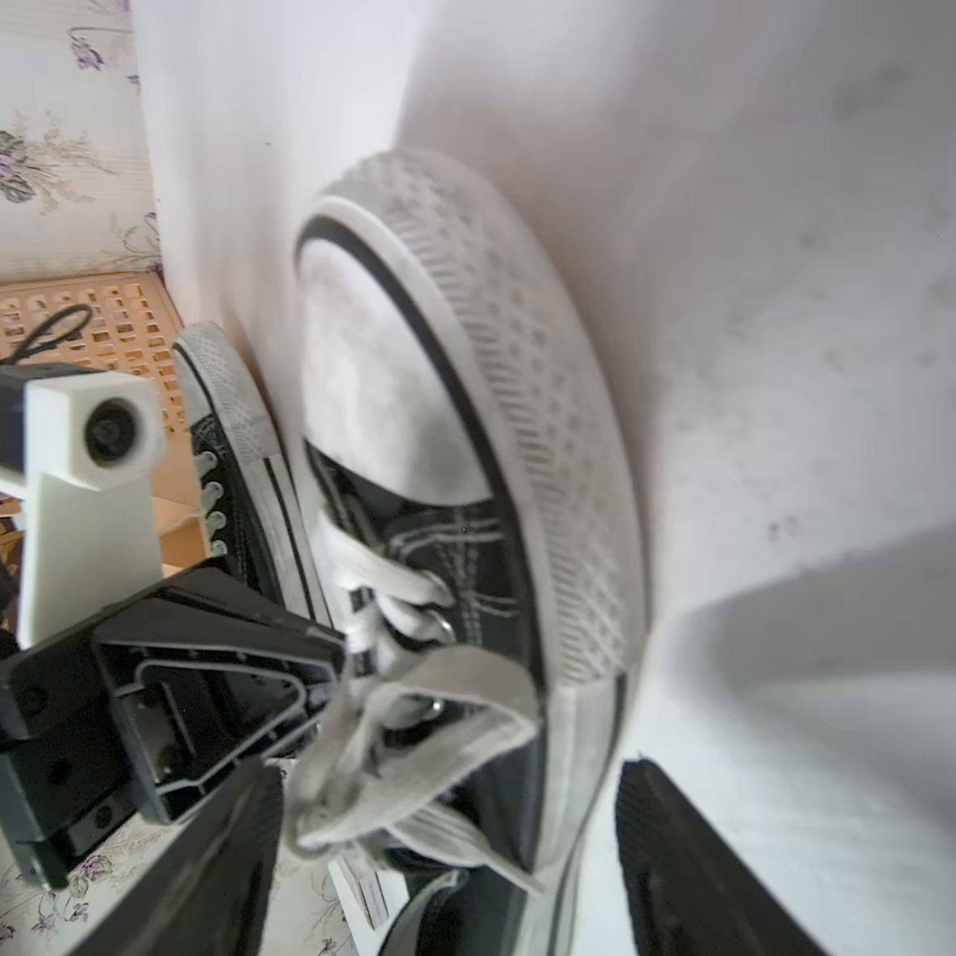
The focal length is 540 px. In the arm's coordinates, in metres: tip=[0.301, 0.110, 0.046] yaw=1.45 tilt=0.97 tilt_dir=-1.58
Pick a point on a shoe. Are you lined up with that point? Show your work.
Shoe: at (478, 538)
Going straight down, the gripper lands at: (524, 729)
Gap right in the image ≈ -0.017 m
Gap up in the image ≈ 0.032 m
Image right, in the arm's axes = (cos(yaw), sin(yaw)) = (cos(1.45), sin(1.45)) = (0.121, 0.993)
Image up, in the arm's axes = (-sin(yaw), cos(yaw)) = (-0.993, 0.121)
Move = gap right * image right + gap up * image up = -0.017 * (0.121, 0.993) + 0.032 * (-0.993, 0.121) = (-0.034, -0.013) m
Target = tip + move = (0.301, 0.110) + (-0.034, -0.013) = (0.267, 0.097) m
Distance to move = sqrt((-0.034)^2 + (-0.013)^2) = 0.036 m
Lined up (within 0.02 m)? 0.036 >= 0.02, so no
